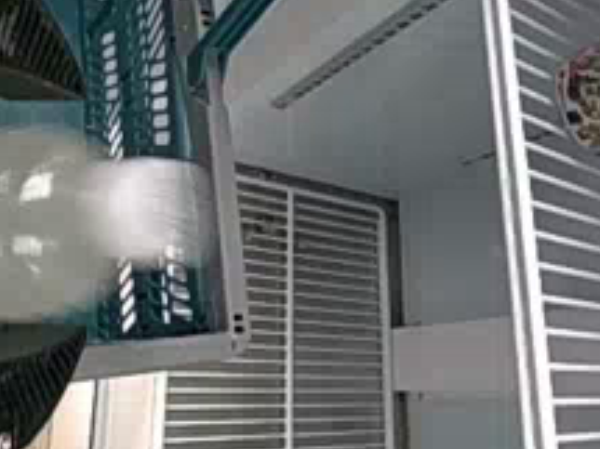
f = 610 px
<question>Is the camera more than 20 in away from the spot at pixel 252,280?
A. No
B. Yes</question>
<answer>B. Yes</answer>
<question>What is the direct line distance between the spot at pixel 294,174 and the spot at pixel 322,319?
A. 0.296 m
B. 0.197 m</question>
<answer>B. 0.197 m</answer>
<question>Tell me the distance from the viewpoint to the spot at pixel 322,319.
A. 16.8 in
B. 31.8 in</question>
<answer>B. 31.8 in</answer>
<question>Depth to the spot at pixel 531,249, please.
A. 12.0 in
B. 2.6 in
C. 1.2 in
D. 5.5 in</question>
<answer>A. 12.0 in</answer>
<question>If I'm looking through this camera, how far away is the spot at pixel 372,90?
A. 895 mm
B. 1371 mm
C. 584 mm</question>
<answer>C. 584 mm</answer>
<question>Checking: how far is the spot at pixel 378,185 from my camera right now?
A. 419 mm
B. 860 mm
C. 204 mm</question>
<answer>B. 860 mm</answer>
